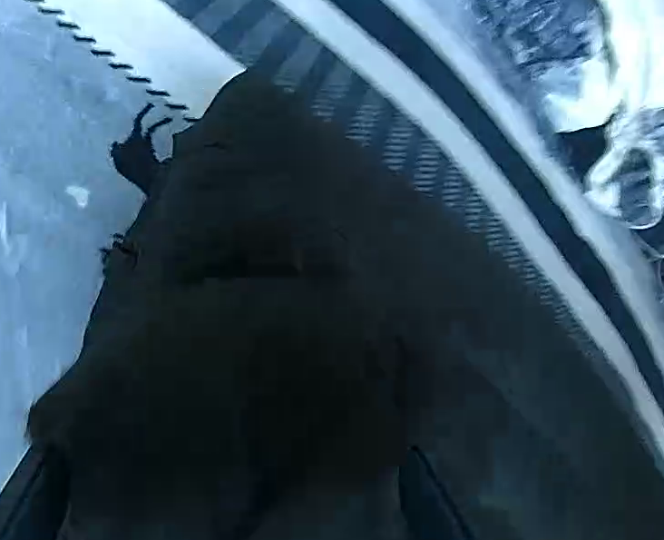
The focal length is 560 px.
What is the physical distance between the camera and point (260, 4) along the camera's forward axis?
0.38m

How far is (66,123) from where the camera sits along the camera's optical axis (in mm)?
233

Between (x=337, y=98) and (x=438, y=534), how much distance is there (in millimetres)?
347

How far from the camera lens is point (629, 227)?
87.8 cm

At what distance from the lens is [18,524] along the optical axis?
8.0cm

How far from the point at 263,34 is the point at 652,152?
738 millimetres

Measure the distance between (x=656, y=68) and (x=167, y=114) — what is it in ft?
3.02

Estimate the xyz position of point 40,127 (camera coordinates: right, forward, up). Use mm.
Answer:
(-129, 222, 67)

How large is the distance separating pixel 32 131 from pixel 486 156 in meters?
0.45

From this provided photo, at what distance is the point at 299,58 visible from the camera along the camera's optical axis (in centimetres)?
38.7

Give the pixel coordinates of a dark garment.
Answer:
[259, 337]

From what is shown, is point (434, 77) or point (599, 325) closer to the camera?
point (434, 77)

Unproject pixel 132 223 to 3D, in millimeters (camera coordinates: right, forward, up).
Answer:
(-88, 238, 22)

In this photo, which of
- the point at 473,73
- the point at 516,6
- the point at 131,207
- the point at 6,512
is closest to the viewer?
the point at 6,512

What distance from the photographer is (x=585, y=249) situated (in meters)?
0.71

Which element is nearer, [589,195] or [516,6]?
[516,6]

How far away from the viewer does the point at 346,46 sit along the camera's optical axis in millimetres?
440

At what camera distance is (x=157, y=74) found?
286 mm
